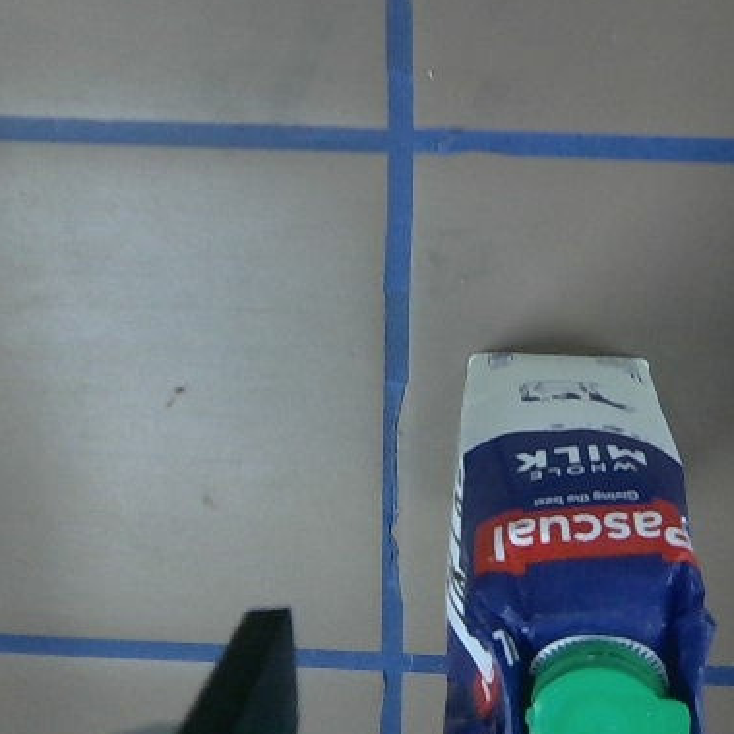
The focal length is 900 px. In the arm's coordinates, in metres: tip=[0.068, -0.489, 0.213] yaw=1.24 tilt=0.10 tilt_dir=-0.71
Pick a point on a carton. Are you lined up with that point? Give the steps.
Carton: pixel (574, 543)
Going straight down, the gripper lands at: (551, 443)
Error right in the image ≈ 0.004 m
Error up in the image ≈ -0.009 m
Image right, in the arm's axes = (cos(yaw), sin(yaw)) = (cos(1.24), sin(1.24)) = (0.325, 0.946)
Image up, in the arm's axes = (-sin(yaw), cos(yaw)) = (-0.946, 0.325)
Move = error right × image right + error up × image up = 0.004 × (0.325, 0.946) + (-0.009) × (-0.946, 0.325) = (0.010, 0.001) m
Goal = tip + move = (0.068, -0.489) + (0.010, 0.001) = (0.078, -0.488) m
Distance to move = √(0.010² + 0.001²) = 0.010 m
Lined up (within 0.02 m)? 0.010 < 0.02, so yes
